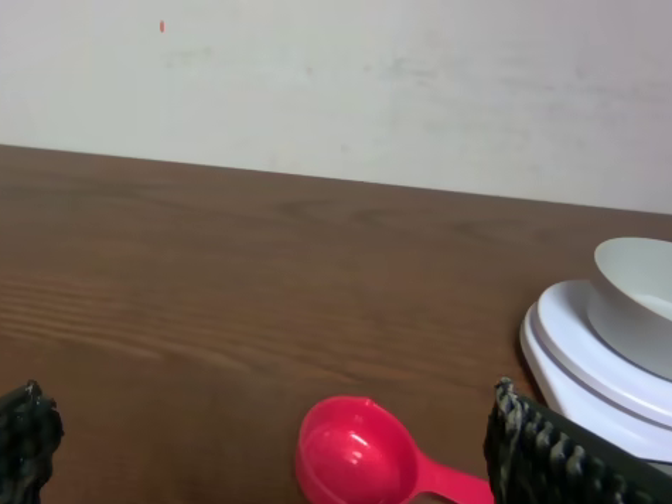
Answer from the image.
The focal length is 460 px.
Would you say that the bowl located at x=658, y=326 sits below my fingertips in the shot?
No.
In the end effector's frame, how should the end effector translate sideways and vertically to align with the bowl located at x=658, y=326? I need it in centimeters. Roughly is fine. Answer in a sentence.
Aligning the claw with the bowl located at x=658, y=326 in the gripper's own frame takes 22 centimeters right and 8 centimeters down.
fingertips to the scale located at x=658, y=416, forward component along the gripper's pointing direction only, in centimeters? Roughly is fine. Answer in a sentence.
Along the tool axis, the scale located at x=658, y=416 sits beyond the tool tip by 12 centimeters.
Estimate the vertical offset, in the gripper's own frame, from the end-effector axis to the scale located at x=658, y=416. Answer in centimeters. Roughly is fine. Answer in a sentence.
The TCP, moving up or down in the gripper's frame to center on the scale located at x=658, y=416, needs to go 13 centimeters down.
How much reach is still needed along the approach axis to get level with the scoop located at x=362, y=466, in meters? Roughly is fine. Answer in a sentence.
Depth-wise, along the approach, the scoop located at x=362, y=466 lies in front of the fingers by 0.10 meters.
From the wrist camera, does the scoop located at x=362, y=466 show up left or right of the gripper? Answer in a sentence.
To center on the scoop located at x=362, y=466, the arm must translate right.
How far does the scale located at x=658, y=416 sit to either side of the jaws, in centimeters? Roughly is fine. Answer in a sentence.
The left/right gap between the gripper fingers and the scale located at x=658, y=416 measures 22 centimeters right.
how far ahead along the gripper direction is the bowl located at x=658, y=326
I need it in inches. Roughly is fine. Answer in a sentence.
In the pointing direction, the distance still to close between the jaws and the bowl located at x=658, y=326 is 6 inches.
